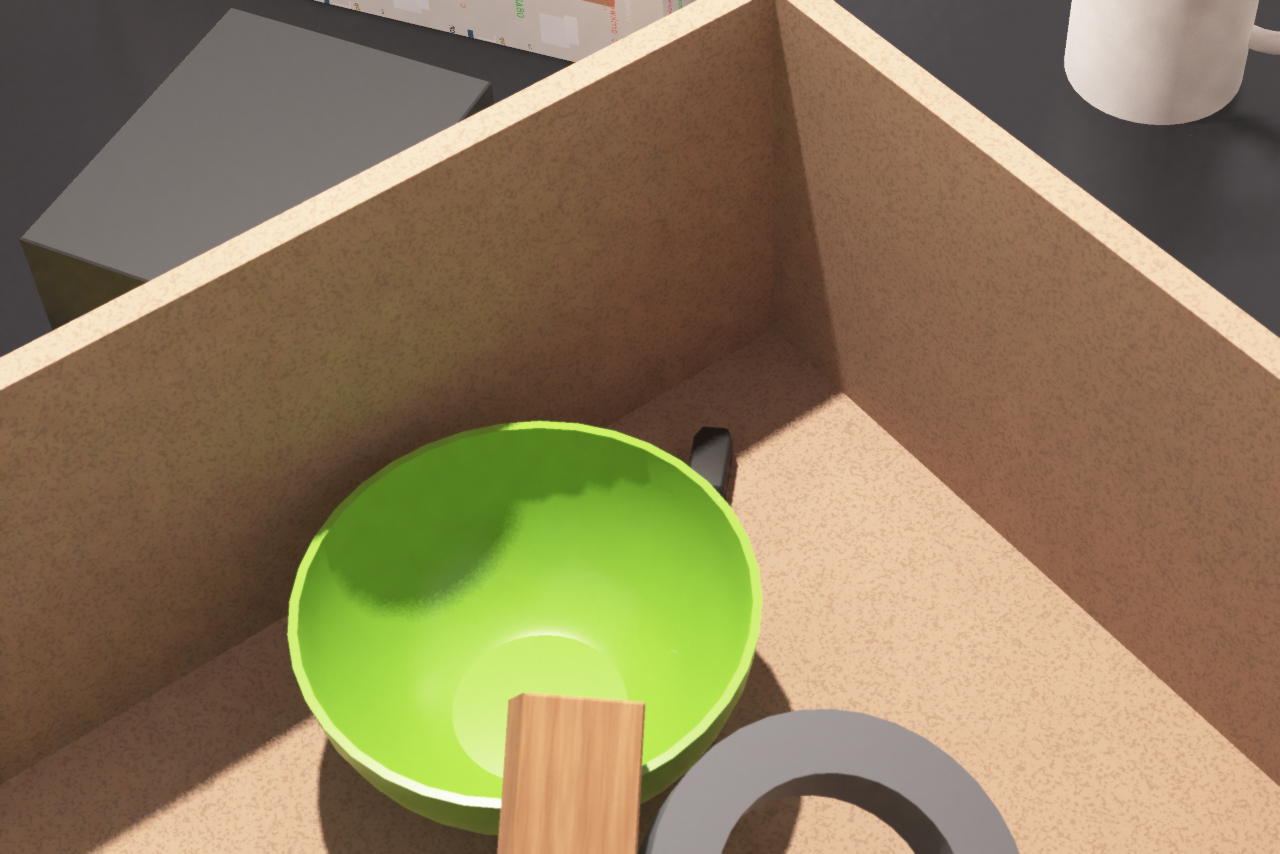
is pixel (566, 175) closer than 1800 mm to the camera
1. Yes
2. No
1. Yes
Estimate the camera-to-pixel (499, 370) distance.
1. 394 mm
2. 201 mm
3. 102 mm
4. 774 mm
4. 774 mm
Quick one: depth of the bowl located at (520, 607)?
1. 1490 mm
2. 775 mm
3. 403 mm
2. 775 mm
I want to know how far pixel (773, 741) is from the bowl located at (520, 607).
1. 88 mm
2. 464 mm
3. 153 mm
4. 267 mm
3. 153 mm
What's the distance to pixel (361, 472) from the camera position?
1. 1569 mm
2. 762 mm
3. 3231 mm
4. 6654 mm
2. 762 mm
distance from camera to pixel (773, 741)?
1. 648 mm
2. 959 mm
1. 648 mm
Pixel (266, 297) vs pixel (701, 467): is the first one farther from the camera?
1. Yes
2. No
2. No
